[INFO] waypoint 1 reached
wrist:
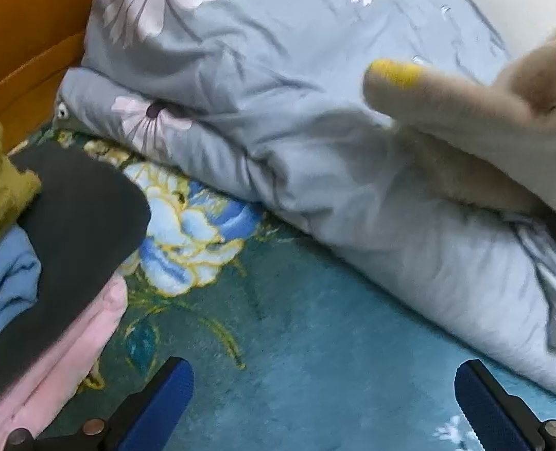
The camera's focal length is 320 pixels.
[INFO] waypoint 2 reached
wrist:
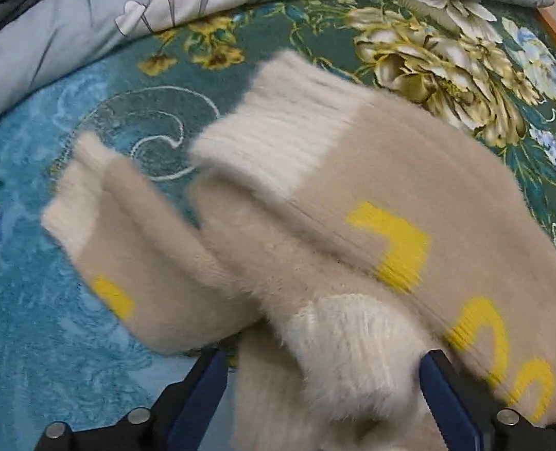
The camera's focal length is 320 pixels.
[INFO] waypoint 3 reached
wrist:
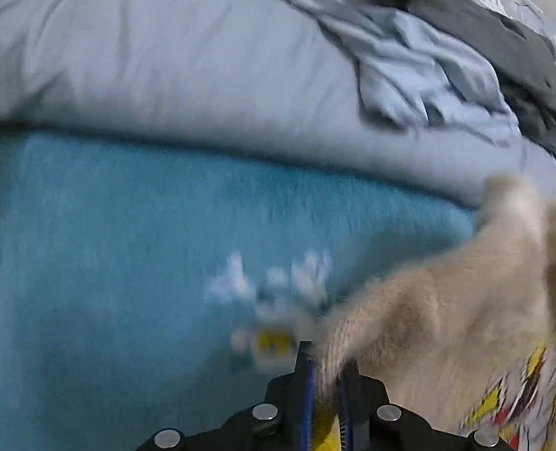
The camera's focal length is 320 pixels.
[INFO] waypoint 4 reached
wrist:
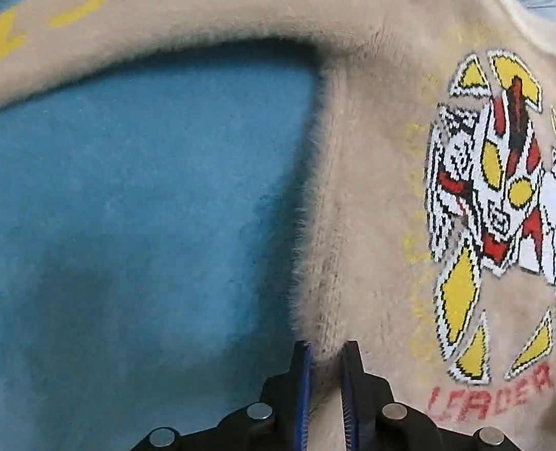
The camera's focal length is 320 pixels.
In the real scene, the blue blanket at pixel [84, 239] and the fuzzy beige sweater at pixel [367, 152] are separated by 15.3 centimetres, point to point.
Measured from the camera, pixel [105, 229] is 13.9 centimetres away.
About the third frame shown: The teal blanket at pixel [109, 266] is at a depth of 18.8 centimetres.
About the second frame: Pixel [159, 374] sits 18.3 centimetres from the camera.
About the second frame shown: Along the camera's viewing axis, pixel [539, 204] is 28.6 centimetres out.
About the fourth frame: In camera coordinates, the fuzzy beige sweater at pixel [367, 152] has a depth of 16.3 centimetres.
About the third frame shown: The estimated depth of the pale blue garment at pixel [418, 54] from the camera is 22.0 centimetres.
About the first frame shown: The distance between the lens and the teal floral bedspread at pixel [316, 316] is 30.2 centimetres.
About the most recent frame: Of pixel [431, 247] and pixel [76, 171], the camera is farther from pixel [431, 247].
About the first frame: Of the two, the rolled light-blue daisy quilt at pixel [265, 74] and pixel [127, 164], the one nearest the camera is the rolled light-blue daisy quilt at pixel [265, 74].
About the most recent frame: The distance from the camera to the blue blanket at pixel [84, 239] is 13.7 centimetres.
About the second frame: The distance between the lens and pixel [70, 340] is 17.8 centimetres.
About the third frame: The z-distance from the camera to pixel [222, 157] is 22.5 centimetres.
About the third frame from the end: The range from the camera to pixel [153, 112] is 23.0 centimetres.
